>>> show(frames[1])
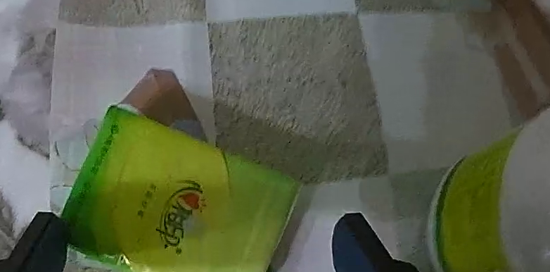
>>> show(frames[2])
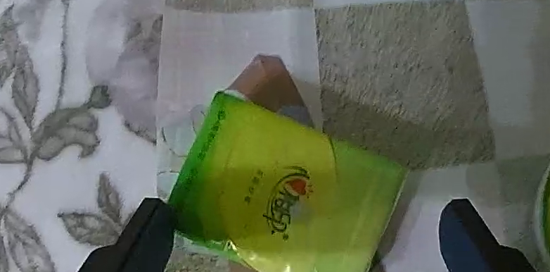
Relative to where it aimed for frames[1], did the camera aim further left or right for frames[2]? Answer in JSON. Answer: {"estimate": "left"}
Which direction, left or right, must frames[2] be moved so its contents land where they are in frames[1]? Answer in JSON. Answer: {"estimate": "left"}
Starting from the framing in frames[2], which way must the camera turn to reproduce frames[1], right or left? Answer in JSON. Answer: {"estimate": "right"}
